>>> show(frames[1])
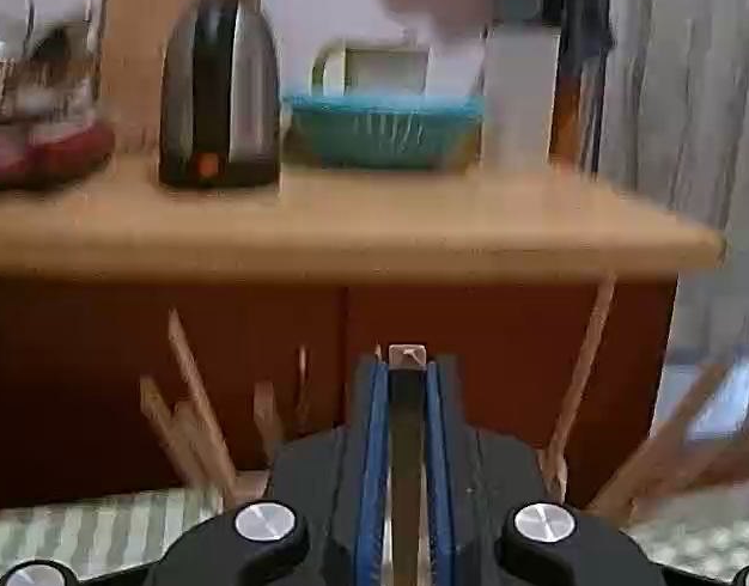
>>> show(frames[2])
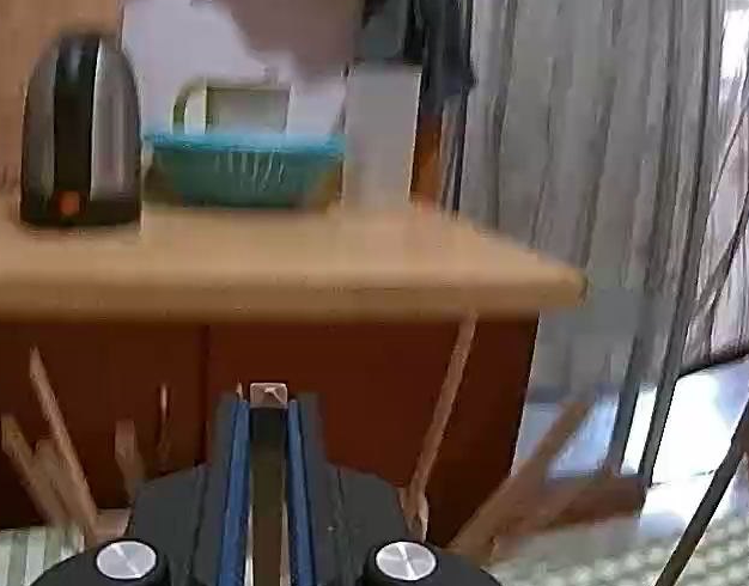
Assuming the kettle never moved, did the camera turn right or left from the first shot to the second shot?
Right.

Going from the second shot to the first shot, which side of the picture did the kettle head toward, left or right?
Right.

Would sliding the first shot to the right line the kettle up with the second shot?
No.

